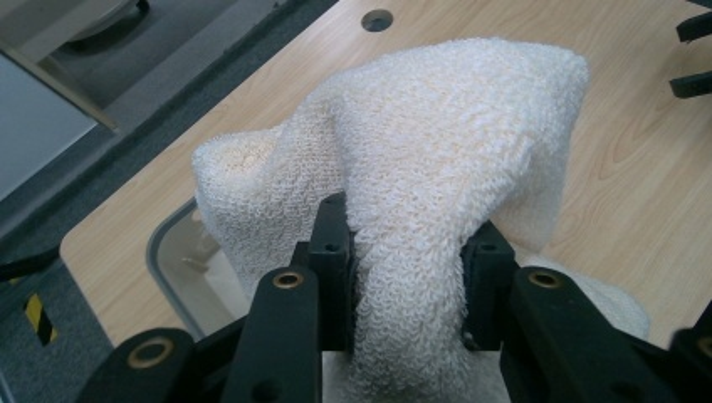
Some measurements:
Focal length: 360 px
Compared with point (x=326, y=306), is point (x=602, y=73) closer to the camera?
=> No
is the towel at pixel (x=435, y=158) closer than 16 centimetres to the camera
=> Yes
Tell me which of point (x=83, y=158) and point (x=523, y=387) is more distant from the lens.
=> Point (x=83, y=158)
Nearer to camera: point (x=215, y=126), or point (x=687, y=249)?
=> Point (x=687, y=249)
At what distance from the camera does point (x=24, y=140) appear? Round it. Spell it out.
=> One hundred twenty centimetres
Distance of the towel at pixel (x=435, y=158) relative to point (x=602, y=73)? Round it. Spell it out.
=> Forty-nine centimetres
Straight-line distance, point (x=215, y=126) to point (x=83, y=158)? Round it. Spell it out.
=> One hundred fourteen centimetres
